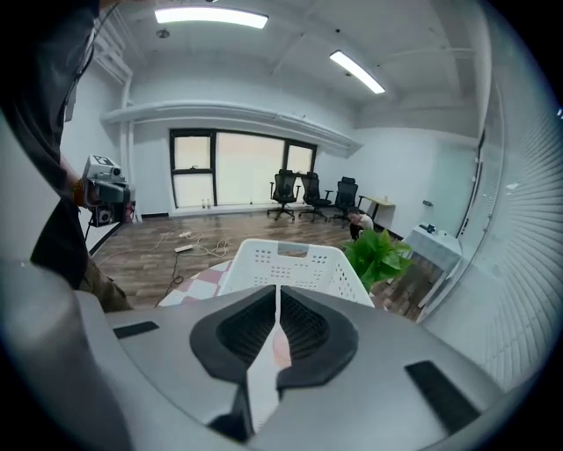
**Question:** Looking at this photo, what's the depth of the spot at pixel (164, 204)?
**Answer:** 7.6 feet

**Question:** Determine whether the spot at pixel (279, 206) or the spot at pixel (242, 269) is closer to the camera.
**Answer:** The spot at pixel (242, 269)

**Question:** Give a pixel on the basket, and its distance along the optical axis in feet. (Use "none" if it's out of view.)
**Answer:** (290, 260), 1.1 feet

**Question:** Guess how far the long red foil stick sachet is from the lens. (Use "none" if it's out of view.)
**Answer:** none

